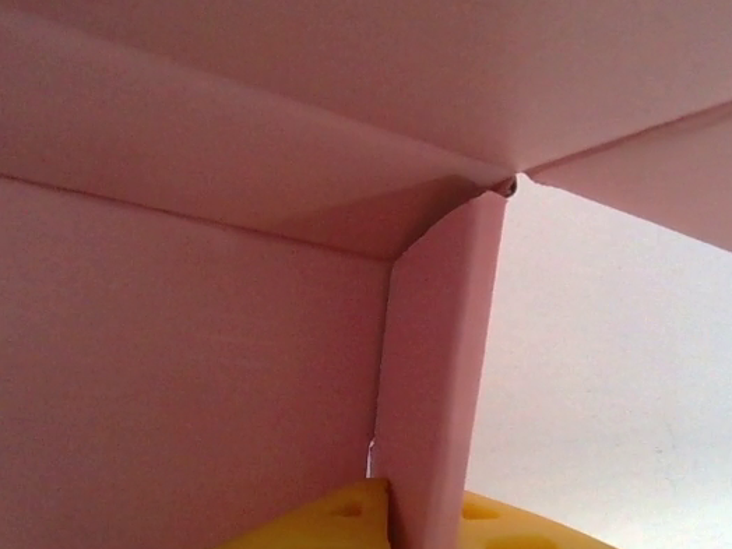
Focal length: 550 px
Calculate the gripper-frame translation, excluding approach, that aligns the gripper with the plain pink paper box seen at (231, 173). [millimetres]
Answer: Left: 25 millimetres, then up: 55 millimetres
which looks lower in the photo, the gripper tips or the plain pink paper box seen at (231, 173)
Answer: The gripper tips
